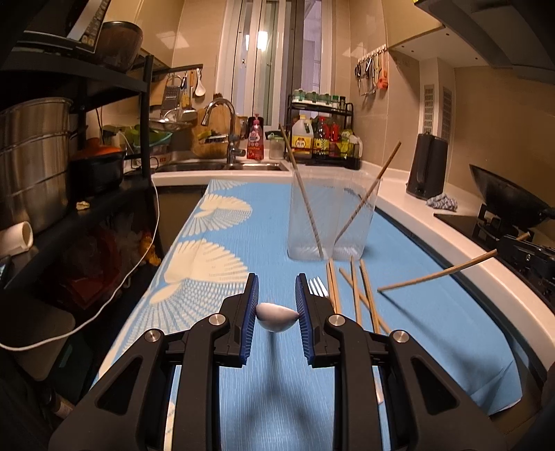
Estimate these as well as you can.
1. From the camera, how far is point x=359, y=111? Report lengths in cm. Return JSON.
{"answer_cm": 107.6}
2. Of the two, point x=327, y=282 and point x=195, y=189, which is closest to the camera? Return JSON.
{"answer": "point x=327, y=282"}
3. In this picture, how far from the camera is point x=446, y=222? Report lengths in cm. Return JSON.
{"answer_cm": 43.7}
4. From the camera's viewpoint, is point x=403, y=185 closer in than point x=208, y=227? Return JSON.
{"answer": false}
